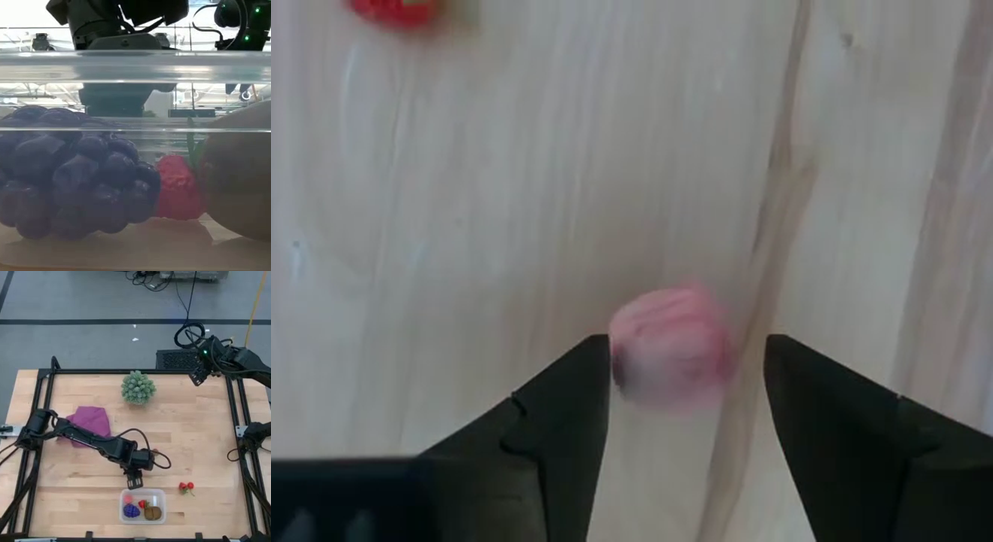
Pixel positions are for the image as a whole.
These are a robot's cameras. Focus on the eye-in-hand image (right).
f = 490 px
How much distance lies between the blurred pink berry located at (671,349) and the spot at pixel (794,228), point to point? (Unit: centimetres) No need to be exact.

Around 5 cm.

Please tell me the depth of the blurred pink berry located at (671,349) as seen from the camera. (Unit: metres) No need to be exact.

Approximately 0.11 m.

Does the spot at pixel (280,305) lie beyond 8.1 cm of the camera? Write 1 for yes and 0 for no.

1

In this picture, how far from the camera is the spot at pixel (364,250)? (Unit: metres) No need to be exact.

0.12 m.

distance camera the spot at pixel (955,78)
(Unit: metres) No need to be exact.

Estimated at 0.13 m.

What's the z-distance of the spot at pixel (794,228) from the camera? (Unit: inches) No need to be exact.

That's 5 in.

